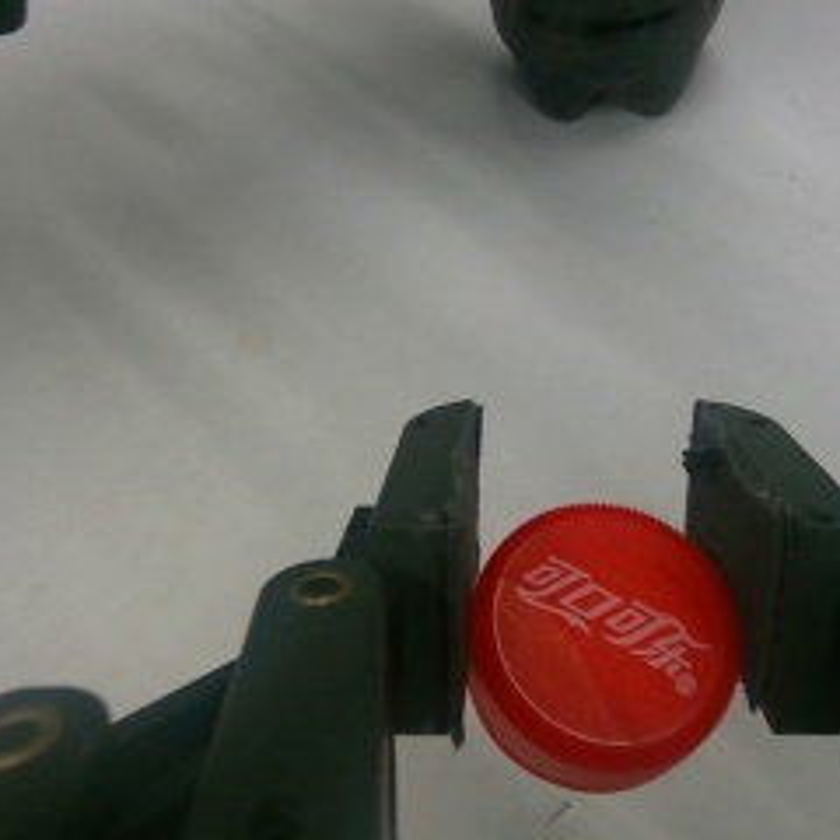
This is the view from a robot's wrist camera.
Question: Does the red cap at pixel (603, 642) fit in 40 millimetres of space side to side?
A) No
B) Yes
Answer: B) Yes

